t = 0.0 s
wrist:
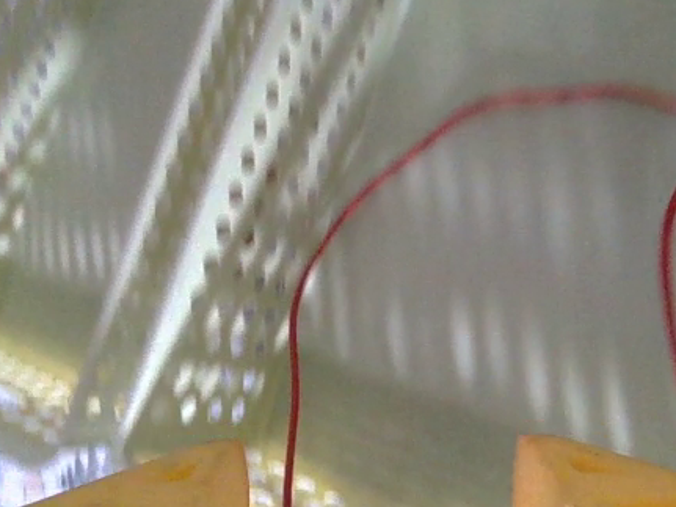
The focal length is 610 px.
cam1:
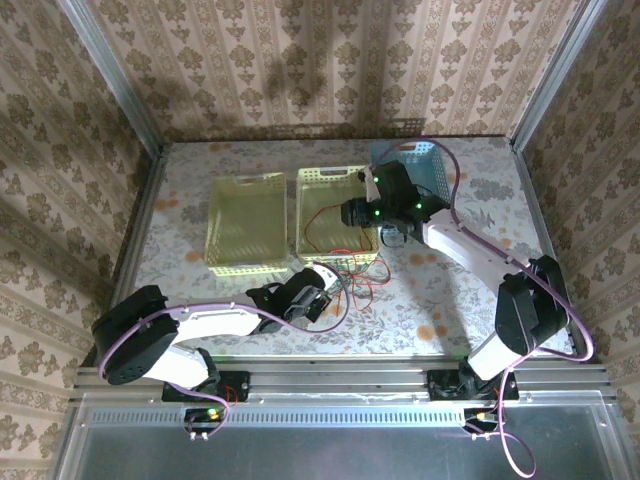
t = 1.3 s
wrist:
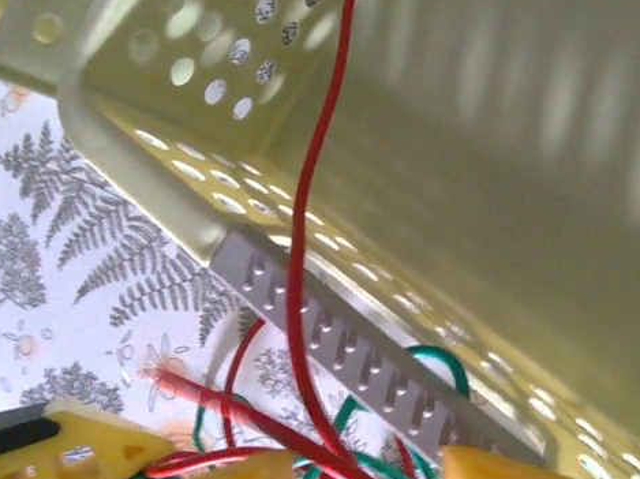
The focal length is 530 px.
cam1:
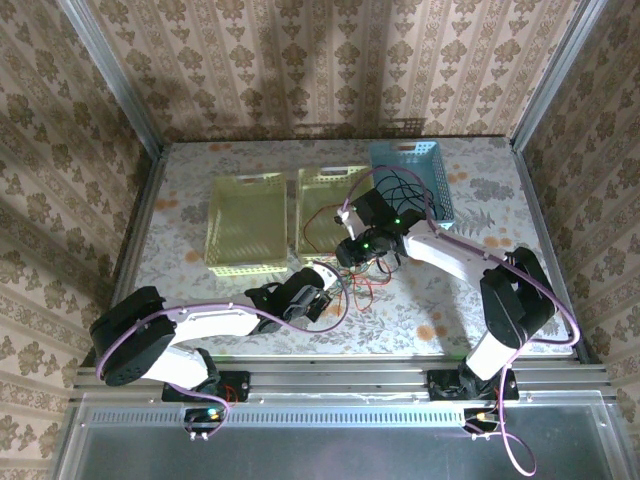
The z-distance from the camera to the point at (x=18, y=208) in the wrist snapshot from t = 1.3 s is 0.258 metres.
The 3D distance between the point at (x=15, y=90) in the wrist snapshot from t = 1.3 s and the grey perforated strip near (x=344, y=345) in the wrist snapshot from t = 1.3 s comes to 0.233 metres.
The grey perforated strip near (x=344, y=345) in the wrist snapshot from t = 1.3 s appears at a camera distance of 0.108 metres.
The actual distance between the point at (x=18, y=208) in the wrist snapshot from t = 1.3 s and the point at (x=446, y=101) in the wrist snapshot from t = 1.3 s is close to 0.201 metres.
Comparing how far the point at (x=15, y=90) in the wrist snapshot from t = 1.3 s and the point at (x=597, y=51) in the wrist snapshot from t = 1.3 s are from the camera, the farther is the point at (x=15, y=90) in the wrist snapshot from t = 1.3 s.
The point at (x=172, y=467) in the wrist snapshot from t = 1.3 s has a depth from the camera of 0.158 metres.
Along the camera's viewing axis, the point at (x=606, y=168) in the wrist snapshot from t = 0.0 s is 0.247 metres out.
